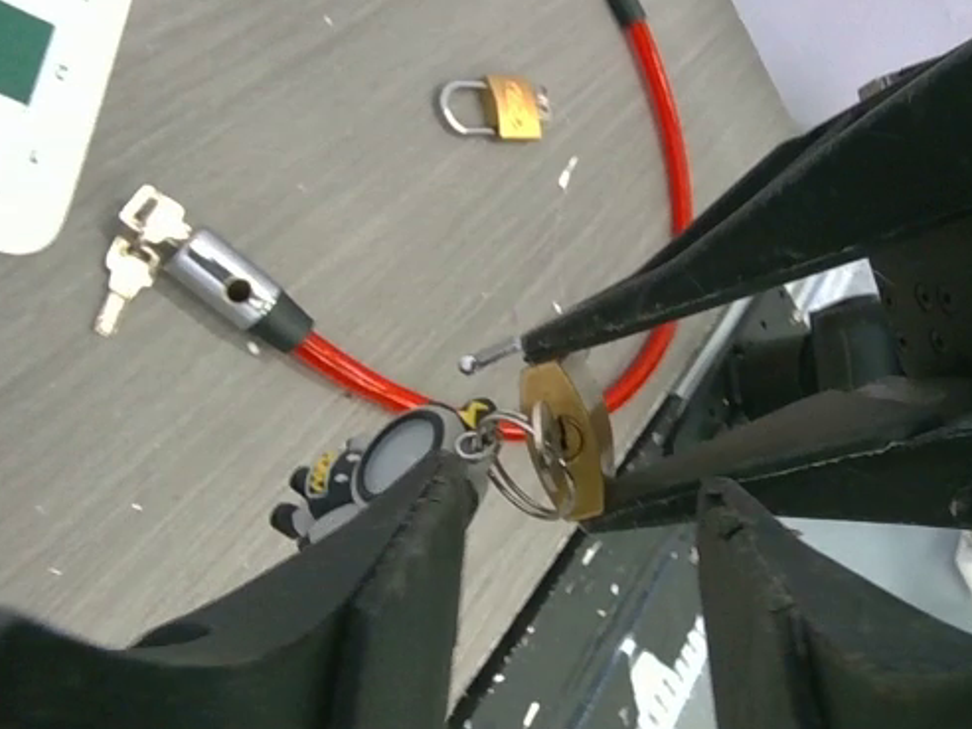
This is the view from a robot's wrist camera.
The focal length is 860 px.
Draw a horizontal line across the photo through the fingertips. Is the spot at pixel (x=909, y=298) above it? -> yes
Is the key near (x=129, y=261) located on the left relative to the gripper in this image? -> yes
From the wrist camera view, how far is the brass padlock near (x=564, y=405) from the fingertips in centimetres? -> 1.5
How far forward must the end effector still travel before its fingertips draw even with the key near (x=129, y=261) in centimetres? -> 17.0
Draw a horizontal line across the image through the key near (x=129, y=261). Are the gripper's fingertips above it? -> no
